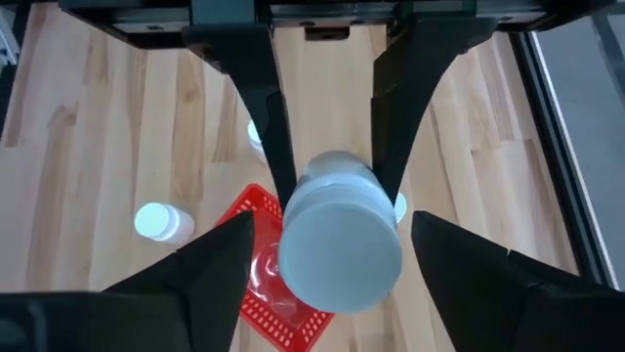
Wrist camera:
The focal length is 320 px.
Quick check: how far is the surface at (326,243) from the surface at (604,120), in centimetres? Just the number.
185.3
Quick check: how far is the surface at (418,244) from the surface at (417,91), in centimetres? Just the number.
5.5
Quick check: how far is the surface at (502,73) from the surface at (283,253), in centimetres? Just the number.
49.1
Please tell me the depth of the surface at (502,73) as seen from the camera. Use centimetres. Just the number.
45.4
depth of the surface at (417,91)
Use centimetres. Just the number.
11.6
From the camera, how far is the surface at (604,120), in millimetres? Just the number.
1388
